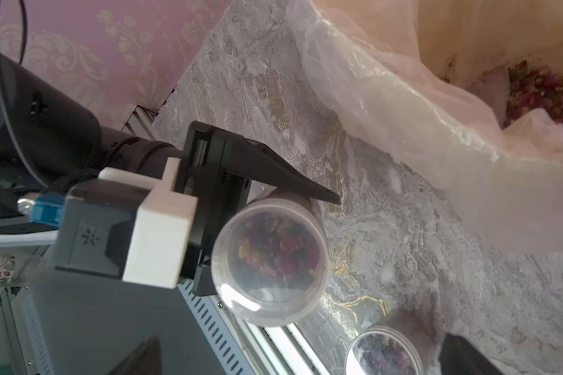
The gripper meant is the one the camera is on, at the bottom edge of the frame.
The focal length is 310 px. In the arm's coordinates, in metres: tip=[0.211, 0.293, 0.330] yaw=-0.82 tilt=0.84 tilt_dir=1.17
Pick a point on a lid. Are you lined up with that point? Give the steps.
Lid: at (268, 255)
Going straight down, the gripper lands at: (412, 297)
Offset right in the image ≈ -0.041 m
Offset up in the image ≈ 0.031 m
Image right, in the arm's axes = (cos(yaw), sin(yaw)) = (cos(-0.82), sin(-0.82)) = (0.682, -0.731)
Image up, in the arm's axes = (-sin(yaw), cos(yaw)) = (0.731, 0.682)
Move = offset right · image right + offset up · image up = -0.041 · (0.682, -0.731) + 0.031 · (0.731, 0.682) = (-0.005, 0.051) m
Target = tip + move = (0.211, 0.293) + (-0.005, 0.051) = (0.206, 0.344) m
Length of the move = √((-0.005)² + 0.051²) = 0.051 m
Lined up (within 0.02 m)? 0.051 ≥ 0.02, so no
